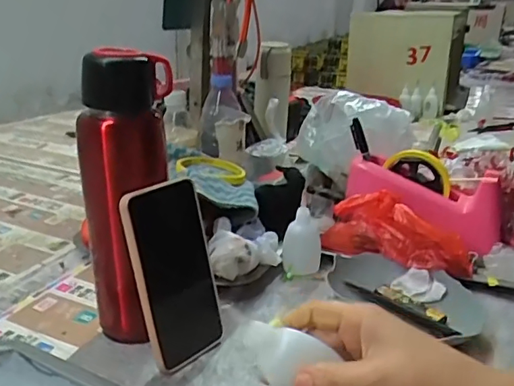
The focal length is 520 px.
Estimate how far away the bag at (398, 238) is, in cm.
60.1
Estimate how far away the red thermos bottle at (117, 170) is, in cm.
48.1
